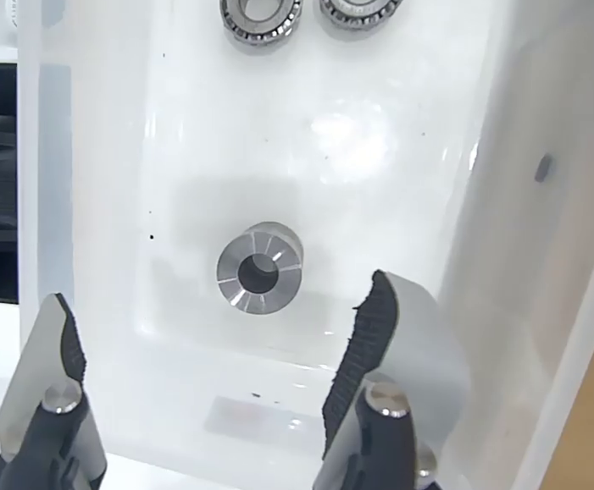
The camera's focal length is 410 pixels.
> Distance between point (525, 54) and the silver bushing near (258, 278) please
153 millimetres
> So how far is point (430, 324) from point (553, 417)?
71 millimetres
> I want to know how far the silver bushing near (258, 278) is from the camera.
179 millimetres
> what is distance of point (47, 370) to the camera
81 millimetres
